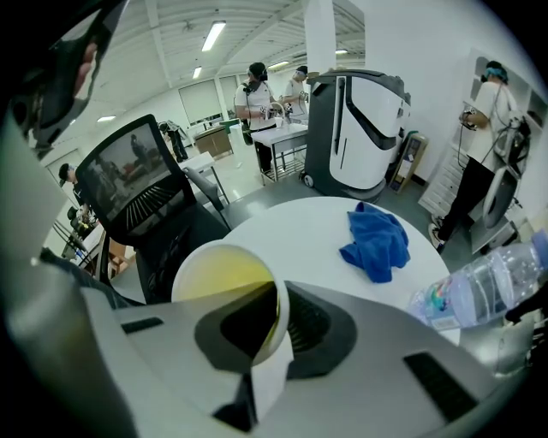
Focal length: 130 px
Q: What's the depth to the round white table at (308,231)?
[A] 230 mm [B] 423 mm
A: [A] 230 mm
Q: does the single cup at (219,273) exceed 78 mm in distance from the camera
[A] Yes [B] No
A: [A] Yes
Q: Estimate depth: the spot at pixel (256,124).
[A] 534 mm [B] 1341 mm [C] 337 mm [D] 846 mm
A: [B] 1341 mm
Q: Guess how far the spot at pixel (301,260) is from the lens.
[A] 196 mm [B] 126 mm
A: [A] 196 mm
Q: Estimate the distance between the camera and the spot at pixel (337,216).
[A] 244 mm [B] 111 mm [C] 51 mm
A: [A] 244 mm
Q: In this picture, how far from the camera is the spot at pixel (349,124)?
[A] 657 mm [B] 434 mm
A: [A] 657 mm
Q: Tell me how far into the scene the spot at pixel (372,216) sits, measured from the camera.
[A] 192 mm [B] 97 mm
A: [A] 192 mm
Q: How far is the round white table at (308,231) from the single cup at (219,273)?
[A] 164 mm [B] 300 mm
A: [A] 164 mm
